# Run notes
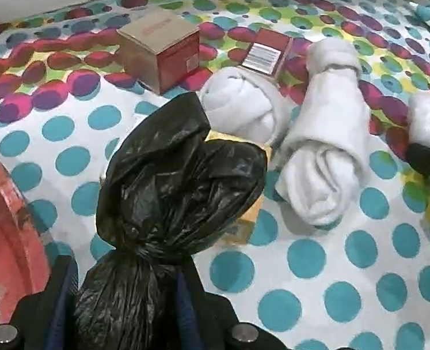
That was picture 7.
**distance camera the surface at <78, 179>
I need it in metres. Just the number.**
0.212

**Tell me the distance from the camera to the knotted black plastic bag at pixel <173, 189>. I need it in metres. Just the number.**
0.105

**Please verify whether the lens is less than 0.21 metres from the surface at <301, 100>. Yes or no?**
No

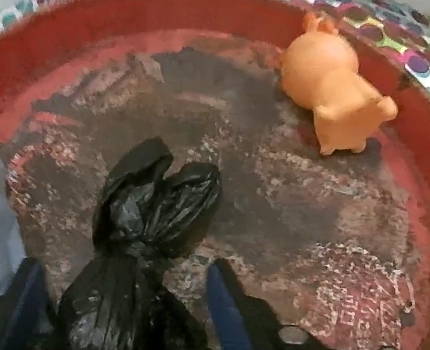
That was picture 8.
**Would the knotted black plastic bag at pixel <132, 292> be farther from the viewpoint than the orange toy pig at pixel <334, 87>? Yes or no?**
No

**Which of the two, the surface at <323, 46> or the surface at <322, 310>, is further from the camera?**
surface at <323, 46>

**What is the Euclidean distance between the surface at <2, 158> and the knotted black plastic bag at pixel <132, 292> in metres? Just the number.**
0.114

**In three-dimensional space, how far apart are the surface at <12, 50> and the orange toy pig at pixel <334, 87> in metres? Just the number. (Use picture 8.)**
0.191

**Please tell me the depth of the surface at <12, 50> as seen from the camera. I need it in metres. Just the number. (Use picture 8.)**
0.183

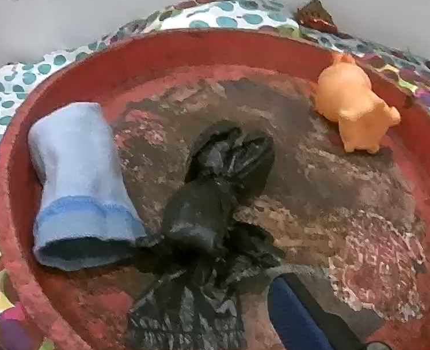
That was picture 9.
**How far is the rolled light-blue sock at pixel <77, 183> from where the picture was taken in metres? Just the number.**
0.154

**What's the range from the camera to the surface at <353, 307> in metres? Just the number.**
0.174

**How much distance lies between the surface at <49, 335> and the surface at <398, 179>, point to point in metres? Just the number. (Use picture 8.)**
0.209

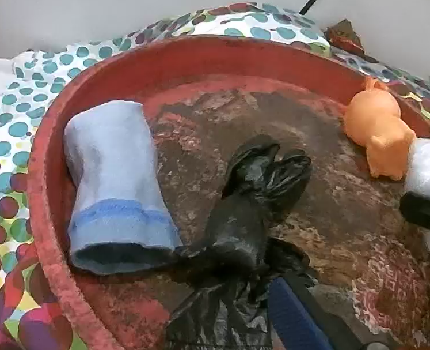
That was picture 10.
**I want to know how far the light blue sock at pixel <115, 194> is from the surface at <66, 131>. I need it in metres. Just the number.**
0.061

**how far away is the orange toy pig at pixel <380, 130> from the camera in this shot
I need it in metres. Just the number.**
0.248

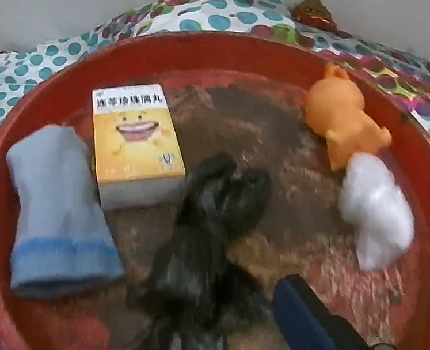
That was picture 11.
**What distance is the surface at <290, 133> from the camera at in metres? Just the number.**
0.283

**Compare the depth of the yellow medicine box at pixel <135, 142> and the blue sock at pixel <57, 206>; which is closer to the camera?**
blue sock

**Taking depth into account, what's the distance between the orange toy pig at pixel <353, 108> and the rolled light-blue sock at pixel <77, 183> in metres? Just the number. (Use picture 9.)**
0.194

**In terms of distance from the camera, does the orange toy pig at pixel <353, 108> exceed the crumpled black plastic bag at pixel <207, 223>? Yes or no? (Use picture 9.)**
Yes

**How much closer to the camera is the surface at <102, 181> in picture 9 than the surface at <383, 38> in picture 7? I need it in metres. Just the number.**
0.178

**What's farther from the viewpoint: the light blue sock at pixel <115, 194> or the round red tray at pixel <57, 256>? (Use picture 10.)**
light blue sock

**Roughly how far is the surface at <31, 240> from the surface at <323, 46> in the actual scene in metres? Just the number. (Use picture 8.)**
0.185

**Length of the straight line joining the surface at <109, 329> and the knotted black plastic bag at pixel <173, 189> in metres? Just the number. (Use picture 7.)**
0.045

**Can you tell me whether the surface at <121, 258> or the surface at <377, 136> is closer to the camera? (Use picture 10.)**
surface at <121, 258>

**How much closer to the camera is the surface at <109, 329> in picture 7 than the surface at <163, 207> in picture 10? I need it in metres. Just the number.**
0.084

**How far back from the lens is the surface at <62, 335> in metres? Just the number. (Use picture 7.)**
0.081

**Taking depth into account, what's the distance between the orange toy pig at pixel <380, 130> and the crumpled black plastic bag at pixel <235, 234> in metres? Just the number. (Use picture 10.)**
0.162

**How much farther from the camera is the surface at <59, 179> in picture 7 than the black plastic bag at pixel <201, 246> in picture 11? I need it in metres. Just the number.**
0.040

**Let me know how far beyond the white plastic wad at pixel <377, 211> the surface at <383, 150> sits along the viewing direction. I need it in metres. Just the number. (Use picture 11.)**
0.087

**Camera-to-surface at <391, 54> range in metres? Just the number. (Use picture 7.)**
0.326

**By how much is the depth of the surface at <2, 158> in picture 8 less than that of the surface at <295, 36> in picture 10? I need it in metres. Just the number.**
0.219

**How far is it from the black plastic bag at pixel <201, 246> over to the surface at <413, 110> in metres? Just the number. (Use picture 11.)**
0.308

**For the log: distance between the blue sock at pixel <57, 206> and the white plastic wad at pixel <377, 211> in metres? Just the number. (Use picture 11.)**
0.180

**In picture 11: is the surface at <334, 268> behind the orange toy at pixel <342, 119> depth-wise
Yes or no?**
No

